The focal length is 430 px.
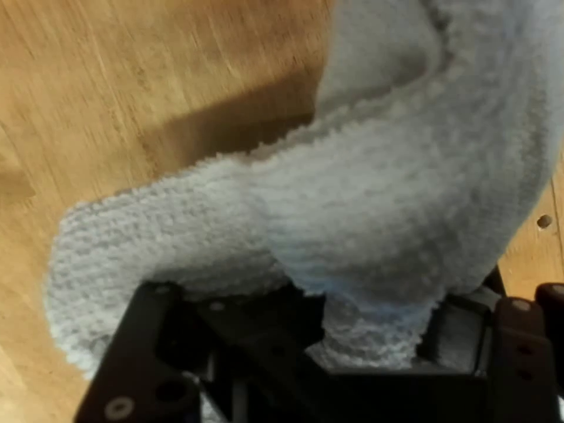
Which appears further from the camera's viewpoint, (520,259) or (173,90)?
(520,259)

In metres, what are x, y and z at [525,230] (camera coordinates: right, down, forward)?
(0.160, 0.013, 0.294)

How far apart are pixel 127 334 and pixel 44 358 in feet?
0.801

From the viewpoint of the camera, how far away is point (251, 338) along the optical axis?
0.101 m

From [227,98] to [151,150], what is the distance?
5.5cm

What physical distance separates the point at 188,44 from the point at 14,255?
0.173 meters

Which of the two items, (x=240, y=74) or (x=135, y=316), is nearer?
(x=135, y=316)

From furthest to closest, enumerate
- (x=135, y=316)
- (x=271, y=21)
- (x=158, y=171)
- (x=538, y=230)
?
(x=538, y=230), (x=158, y=171), (x=271, y=21), (x=135, y=316)

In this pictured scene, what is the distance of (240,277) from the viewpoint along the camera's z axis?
13.1 centimetres

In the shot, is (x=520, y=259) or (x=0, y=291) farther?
(x=520, y=259)

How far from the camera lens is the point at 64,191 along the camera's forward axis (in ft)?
0.848

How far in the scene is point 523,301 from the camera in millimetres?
122

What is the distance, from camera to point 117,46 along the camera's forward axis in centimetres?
23.5

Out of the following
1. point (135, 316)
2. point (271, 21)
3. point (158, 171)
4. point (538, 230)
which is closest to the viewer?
point (135, 316)

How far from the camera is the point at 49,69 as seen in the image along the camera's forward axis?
0.235 m

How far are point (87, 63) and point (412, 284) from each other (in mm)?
210

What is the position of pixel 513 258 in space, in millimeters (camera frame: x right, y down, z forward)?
(156, 32, 300)

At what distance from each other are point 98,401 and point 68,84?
0.684 feet

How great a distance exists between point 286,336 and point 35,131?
0.219 meters

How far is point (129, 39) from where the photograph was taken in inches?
9.22

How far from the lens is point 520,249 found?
298 mm

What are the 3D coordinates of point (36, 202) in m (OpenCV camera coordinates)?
(-0.152, -0.006, 0.259)

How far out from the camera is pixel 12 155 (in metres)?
0.249
